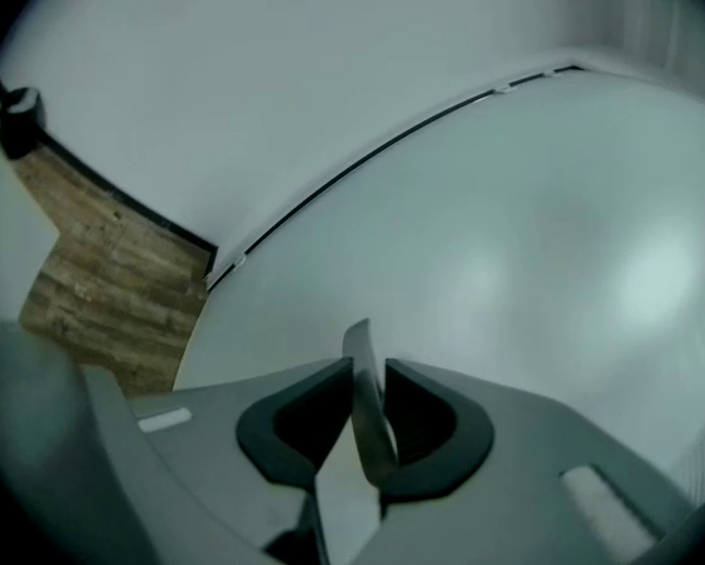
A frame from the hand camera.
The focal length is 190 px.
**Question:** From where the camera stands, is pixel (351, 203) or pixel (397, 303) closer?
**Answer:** Pixel (397, 303).

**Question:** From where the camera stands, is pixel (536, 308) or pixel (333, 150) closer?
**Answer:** Pixel (536, 308).

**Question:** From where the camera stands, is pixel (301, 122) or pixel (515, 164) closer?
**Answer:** Pixel (515, 164).

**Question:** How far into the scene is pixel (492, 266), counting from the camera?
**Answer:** 29.4 cm.

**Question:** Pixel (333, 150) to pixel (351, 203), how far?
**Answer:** 29.1 cm.

